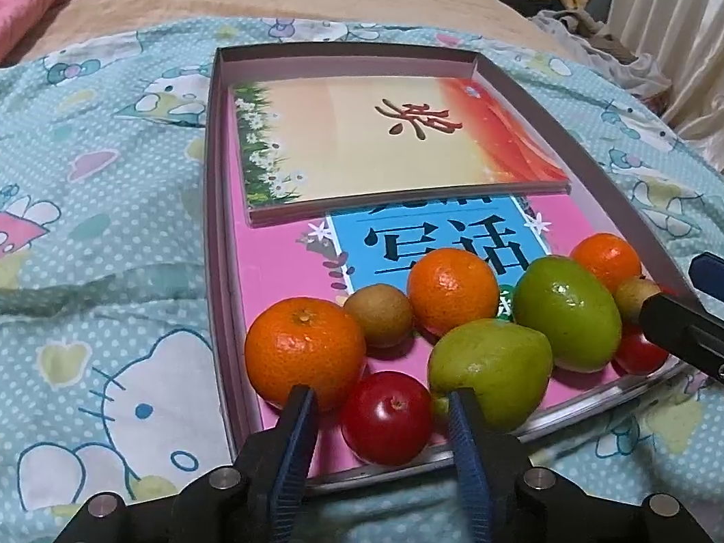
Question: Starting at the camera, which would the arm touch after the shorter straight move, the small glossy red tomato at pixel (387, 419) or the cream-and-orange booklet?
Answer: the small glossy red tomato

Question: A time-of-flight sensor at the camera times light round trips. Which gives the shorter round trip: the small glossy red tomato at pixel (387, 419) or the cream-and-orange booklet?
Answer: the small glossy red tomato

